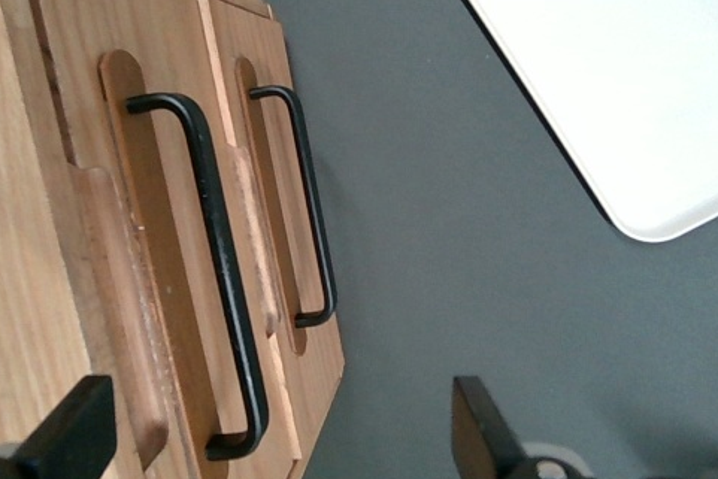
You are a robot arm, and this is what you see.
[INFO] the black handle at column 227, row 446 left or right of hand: left
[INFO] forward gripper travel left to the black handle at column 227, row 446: 3.8in
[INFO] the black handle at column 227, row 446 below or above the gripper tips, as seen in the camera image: below
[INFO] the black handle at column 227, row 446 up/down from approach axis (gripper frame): 3.0in down
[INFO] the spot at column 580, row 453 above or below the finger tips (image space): below
